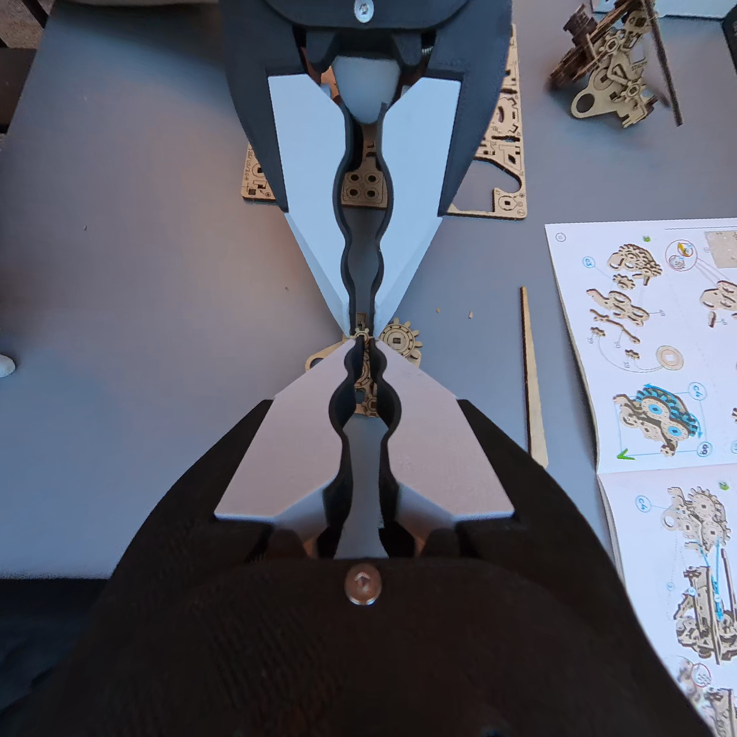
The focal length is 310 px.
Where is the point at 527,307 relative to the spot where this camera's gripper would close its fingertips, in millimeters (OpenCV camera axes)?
(96, -23, 31)

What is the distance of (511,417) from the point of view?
0.172 m

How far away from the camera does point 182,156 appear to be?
7.79 inches

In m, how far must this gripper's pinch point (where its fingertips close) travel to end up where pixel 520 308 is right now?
0.102

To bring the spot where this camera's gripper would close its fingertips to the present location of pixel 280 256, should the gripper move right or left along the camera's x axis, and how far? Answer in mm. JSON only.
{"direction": "left", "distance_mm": 51}

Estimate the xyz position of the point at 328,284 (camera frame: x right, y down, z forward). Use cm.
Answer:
(-1.8, -3.8, 14.0)

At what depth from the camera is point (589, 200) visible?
20.4cm

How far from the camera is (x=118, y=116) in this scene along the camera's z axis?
0.202 m

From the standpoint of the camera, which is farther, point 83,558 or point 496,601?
point 83,558

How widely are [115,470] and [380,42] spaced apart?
21.5 cm

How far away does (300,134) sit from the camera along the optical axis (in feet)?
0.362

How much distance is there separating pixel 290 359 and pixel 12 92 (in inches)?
17.96

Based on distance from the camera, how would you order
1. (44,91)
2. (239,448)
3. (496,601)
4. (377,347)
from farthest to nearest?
(44,91) > (377,347) > (239,448) > (496,601)

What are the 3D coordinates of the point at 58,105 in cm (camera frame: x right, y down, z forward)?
(-20.2, -17.2, 20.2)

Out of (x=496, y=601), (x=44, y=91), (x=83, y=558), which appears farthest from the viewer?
(x=44, y=91)

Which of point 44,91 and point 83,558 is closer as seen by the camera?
point 83,558

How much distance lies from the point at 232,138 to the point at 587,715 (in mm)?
279

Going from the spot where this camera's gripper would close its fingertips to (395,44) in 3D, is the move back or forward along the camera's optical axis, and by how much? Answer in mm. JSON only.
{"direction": "back", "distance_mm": 55}

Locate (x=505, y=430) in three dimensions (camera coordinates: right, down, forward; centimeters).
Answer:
(7.6, 3.4, 17.1)

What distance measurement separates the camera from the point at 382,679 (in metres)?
0.041

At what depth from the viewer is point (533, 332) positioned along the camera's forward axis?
0.184 meters

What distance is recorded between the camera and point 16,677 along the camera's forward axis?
123 millimetres

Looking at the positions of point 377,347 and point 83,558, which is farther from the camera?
point 83,558

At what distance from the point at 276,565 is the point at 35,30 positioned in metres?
1.871

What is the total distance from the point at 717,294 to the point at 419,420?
23.3 centimetres

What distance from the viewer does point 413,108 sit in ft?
0.347

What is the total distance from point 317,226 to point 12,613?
0.204 m
